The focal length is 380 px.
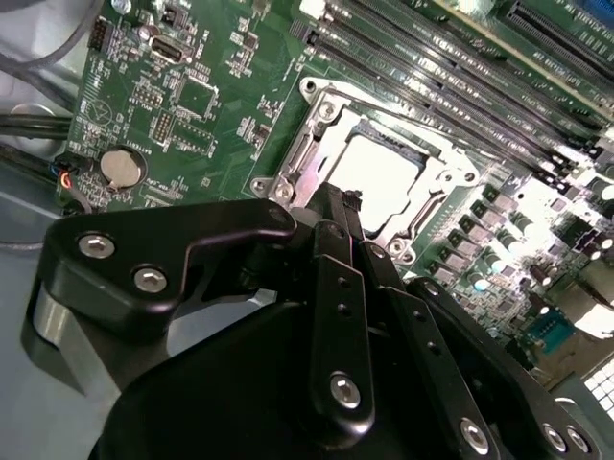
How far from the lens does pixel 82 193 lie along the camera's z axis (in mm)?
189

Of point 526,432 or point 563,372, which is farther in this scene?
point 563,372

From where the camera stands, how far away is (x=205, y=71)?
0.572 feet

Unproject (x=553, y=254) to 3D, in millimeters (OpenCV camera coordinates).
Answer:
(143, 15, 218)

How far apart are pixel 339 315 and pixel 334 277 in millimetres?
15

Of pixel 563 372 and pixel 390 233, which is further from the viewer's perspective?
pixel 563 372

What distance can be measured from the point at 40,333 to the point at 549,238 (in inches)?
9.34

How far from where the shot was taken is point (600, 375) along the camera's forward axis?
8.17 inches

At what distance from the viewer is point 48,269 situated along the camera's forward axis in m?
0.068

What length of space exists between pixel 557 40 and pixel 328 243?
0.139 meters

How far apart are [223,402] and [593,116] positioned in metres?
0.192

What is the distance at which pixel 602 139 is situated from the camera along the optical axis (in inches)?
6.89

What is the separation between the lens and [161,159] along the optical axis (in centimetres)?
19.4

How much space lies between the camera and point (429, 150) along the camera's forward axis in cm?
19.0

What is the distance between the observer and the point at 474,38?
0.530 feet

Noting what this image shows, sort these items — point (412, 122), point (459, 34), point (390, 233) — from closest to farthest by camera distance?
point (459, 34) → point (412, 122) → point (390, 233)

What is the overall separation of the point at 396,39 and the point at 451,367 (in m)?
0.141

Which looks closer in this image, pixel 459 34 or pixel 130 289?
pixel 130 289

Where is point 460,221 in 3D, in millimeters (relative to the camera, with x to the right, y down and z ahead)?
(86, -3, 209)

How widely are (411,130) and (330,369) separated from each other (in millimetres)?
147

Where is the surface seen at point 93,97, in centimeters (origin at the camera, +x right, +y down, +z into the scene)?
(-10.2, -6.3, 18.0)

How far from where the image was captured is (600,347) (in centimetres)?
21.3

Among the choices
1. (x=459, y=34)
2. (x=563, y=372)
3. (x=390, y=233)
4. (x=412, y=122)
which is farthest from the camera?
(x=563, y=372)
